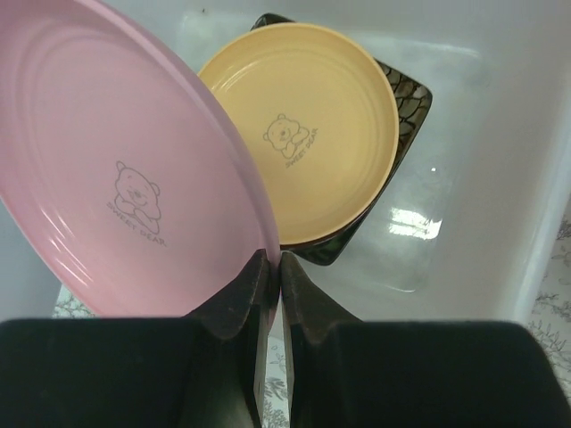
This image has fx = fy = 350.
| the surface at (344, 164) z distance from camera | 30.0 cm |
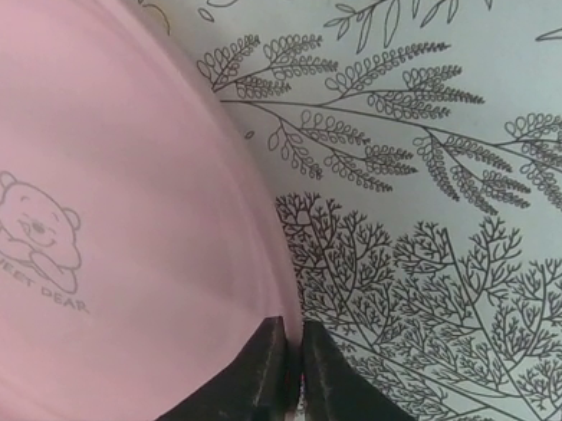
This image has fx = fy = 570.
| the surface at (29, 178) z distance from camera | 17.4 cm |
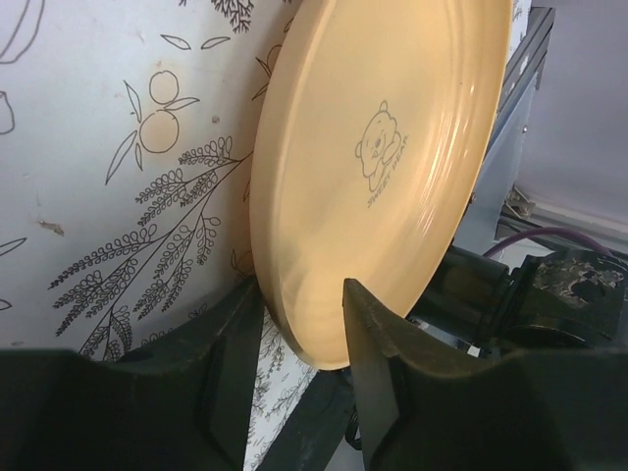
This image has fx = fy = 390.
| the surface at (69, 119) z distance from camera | 8.1 cm |
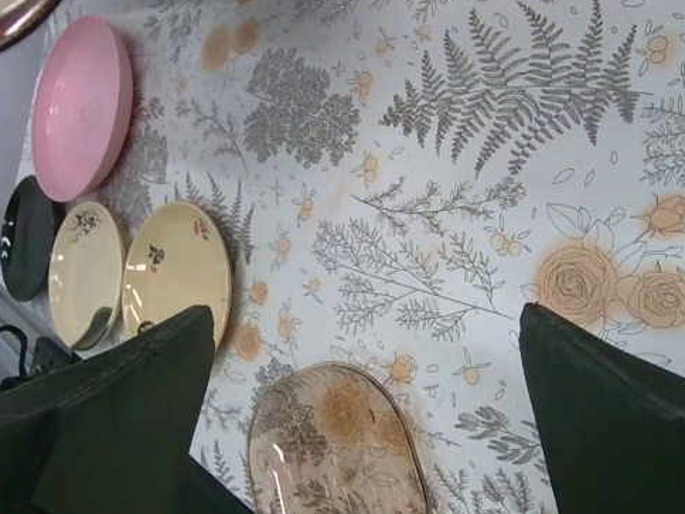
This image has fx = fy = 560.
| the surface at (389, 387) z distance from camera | 34.7 cm |
